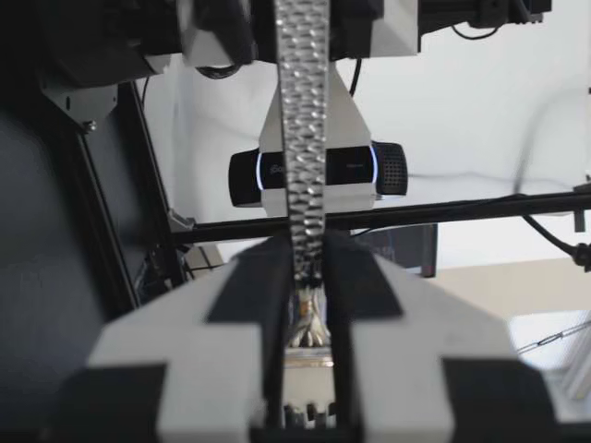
Prompt: Identify the one closer to the camera: pixel (49, 66) or pixel (520, 270).
1) pixel (49, 66)
2) pixel (520, 270)
Response: 1

Prompt: Depth estimate for pixel (569, 40), please.
1) 3.005 m
2) 1.513 m
3) 0.761 m
Response: 3

Prompt: depth of pixel (145, 261)
1) 0.706 m
2) 0.387 m
Response: 1

Prompt: Distance of pixel (246, 214) from camera < 2 m?
1) No
2) Yes
Response: 2

Prompt: How much distance separates the camera from pixel (518, 134)?
1) 0.461 m
2) 0.807 m
3) 1.410 m
Response: 2

Prompt: need distance pixel (569, 40) to pixel (49, 66)
1) 0.625 m
2) 0.251 m
3) 0.986 m
4) 0.396 m
Response: 1

Prompt: What's the camera's distance to pixel (485, 214)?
1) 7.454 m
2) 3.504 m
3) 1.648 m
4) 0.775 m
Response: 4

